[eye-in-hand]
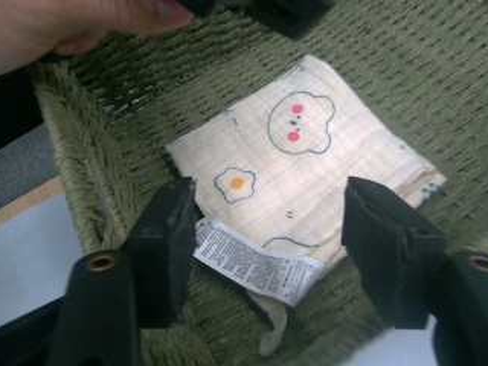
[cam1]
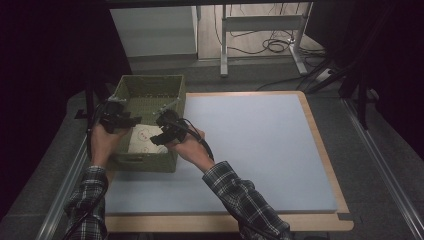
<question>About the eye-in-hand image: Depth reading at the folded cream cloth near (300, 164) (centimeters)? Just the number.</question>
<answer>23</answer>
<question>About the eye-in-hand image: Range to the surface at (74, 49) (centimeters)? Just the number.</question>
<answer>17</answer>
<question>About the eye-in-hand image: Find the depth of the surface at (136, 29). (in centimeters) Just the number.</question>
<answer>14</answer>
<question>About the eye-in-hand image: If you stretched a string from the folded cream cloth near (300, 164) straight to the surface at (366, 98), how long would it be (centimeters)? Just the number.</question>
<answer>9</answer>
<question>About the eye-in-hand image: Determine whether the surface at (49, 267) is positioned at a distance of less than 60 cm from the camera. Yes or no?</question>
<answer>Yes</answer>
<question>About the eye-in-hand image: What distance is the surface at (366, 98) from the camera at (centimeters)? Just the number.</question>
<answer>27</answer>
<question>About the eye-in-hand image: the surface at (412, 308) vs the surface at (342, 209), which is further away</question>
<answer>surface at (342, 209)</answer>
